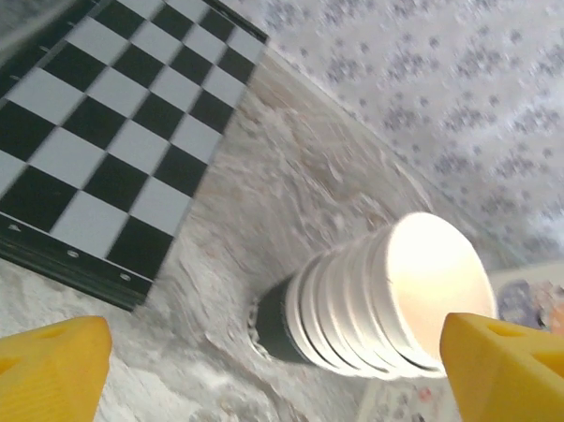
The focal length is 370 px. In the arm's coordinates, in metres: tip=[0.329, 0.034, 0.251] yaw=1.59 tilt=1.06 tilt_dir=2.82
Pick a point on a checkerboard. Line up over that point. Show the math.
Checkerboard: at (86, 132)
Spot straight below the gripper: (122, 378)
Error right in the image ≈ -0.065 m
Error up in the image ≈ 0.178 m
Image right, in the arm's axes = (cos(yaw), sin(yaw)) = (cos(1.59), sin(1.59)) = (-0.019, 1.000)
Image up, in the arm's axes = (-sin(yaw), cos(yaw)) = (-1.000, -0.019)
Move = error right · image right + error up · image up = -0.065 · (-0.019, 1.000) + 0.178 · (-1.000, -0.019) = (-0.177, -0.068) m
New position = tip + move = (0.329, 0.034) + (-0.177, -0.068) = (0.152, -0.034) m
Length of the move = √((-0.177)² + (-0.068)²) = 0.190 m
Lined up to begin with (within 0.02 m)? 0.190 ≥ 0.02, so no
